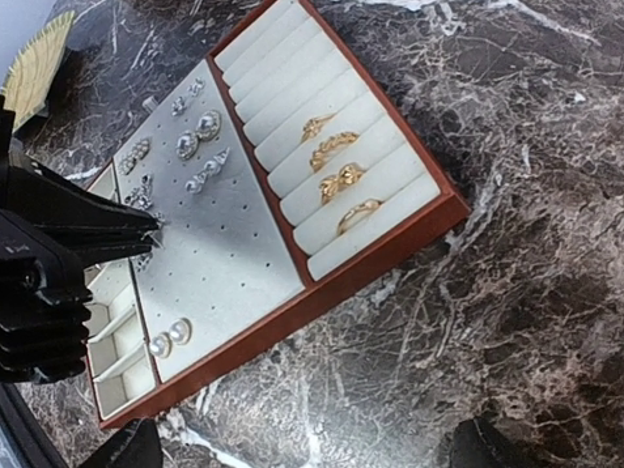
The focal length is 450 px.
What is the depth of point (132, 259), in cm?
22.1
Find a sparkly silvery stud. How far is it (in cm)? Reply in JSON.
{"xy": [187, 141], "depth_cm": 21.9}
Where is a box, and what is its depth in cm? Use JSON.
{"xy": [274, 242], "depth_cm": 17.1}
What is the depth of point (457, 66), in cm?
17.3
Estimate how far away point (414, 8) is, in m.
0.19
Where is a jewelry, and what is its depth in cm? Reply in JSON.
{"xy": [332, 144], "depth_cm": 16.7}
